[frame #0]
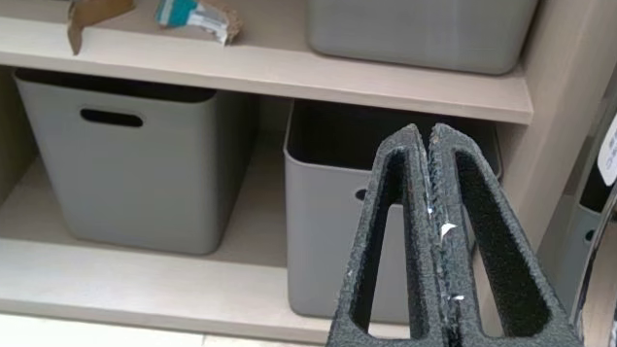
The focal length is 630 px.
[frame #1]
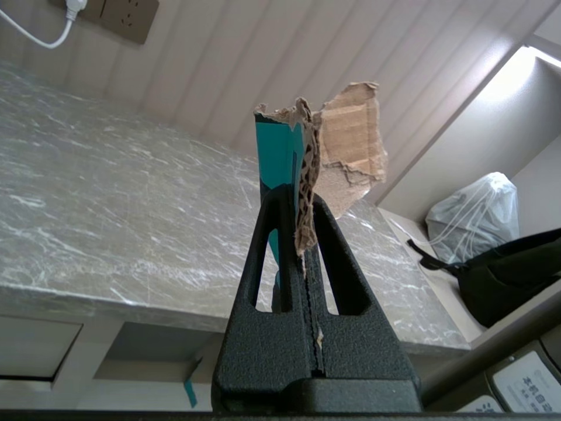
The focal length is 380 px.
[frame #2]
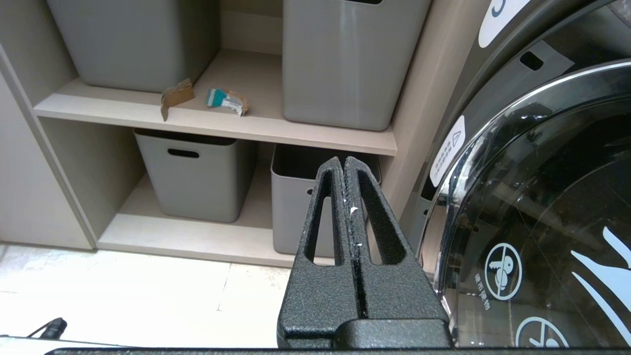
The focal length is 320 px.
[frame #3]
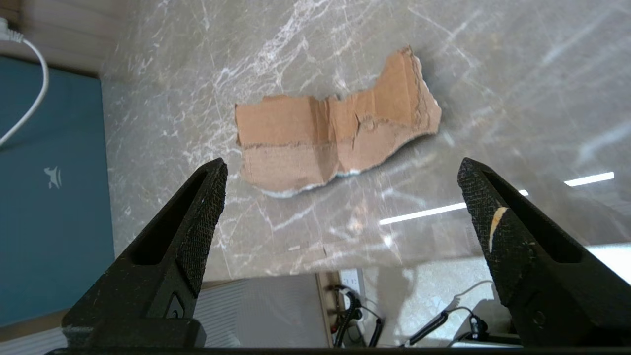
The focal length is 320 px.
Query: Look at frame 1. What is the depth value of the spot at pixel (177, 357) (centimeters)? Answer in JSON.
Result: {"result_cm": 85.6}
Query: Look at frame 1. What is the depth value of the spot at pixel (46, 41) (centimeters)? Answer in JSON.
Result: {"result_cm": 65.1}
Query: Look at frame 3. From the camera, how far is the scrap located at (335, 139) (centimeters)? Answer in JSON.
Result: {"result_cm": 22.0}
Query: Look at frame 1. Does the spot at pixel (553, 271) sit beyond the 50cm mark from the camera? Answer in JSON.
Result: {"result": true}
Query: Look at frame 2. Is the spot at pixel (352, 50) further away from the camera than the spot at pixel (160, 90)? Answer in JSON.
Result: {"result": false}
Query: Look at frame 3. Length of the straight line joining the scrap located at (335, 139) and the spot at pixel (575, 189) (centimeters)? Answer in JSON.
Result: {"result_cm": 13.4}
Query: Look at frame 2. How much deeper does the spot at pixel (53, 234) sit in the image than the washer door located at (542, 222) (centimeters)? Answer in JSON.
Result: {"result_cm": 54.8}
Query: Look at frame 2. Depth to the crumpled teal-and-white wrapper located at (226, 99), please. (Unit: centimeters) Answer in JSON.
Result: {"result_cm": 67.1}
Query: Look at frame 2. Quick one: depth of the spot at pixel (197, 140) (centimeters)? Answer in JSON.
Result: {"result_cm": 76.9}
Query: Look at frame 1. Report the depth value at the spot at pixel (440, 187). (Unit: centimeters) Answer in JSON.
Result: {"result_cm": 121.0}
